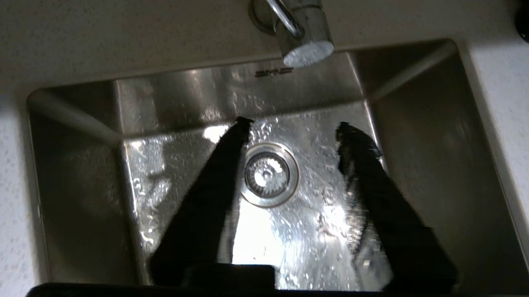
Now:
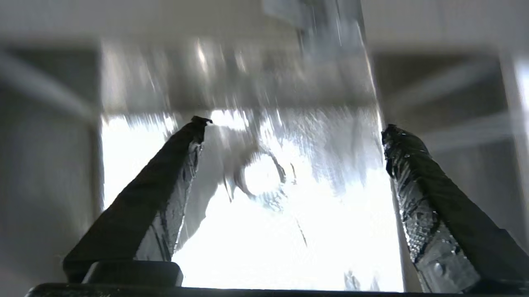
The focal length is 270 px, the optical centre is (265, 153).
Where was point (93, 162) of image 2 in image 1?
[120, 180]
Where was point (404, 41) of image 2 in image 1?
[372, 40]
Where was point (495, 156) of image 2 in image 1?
[466, 126]
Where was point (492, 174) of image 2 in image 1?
[466, 141]
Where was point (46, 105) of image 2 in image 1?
[82, 134]
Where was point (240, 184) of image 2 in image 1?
[251, 183]
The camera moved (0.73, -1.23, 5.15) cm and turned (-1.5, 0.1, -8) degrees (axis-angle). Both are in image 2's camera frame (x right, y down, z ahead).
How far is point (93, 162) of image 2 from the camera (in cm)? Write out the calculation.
Same point in image 1: (120, 180)
Lens distortion: small
Corrected for the turn = (120, 180) rotated by (1.5, -0.1, 8) degrees = (118, 152)
Shift in x = 118 - 93 = 25 px
Pixels from centre = 118 - 265 = -147 px
Depth = (focal length * move right - pixels from centre * move ahead) / shift = (270 * 0.73 - (-147) * 5.15) / 25 = (197.1 - (-757.05)) / 25 = 954.15 / 25 = 38.2 cm
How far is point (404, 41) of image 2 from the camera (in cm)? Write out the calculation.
Same point in image 1: (372, 40)
Lens distortion: small
Corrected for the turn = (372, 40) rotated by (1.5, -0.1, 8) degrees = (388, 48)
Shift in x = 388 - 404 = -16 px
Pixels from centre = 388 - 265 = 123 px
Depth = (focal length * move right - pixels from centre * move ahead) / shift = (270 * 0.73 - 123 * 5.15) / (-16) = (197.1 - 633.45) / (-16) = -436.35 / (-16) = 27.3 cm
